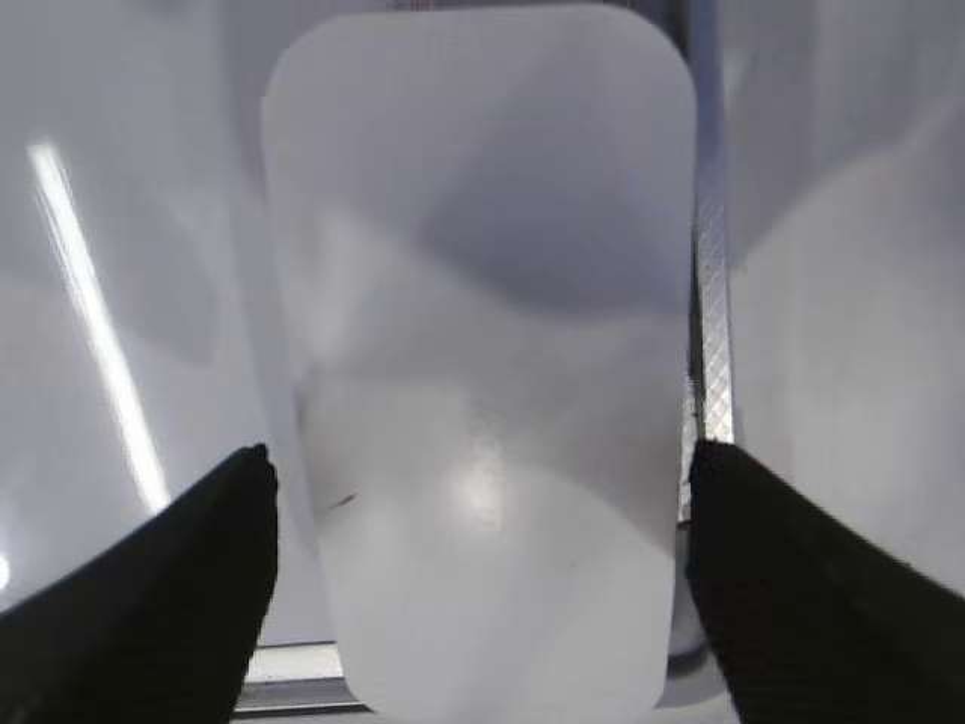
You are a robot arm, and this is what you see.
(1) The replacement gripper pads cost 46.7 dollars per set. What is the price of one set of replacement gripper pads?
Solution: 46.7 dollars
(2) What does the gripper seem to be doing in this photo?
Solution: It seems to be holding or reaching for a pale, flat object with rounded corners.
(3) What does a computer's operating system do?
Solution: It manages the computer's hardware and lets other programs run on it.
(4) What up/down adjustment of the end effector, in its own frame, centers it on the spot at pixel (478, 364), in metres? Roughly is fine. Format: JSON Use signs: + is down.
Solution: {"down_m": -0.02}
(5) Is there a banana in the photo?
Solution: No, there is no banana in the photo.
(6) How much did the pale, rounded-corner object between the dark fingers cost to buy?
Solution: The photo can't show what it cost, so I can't tell.
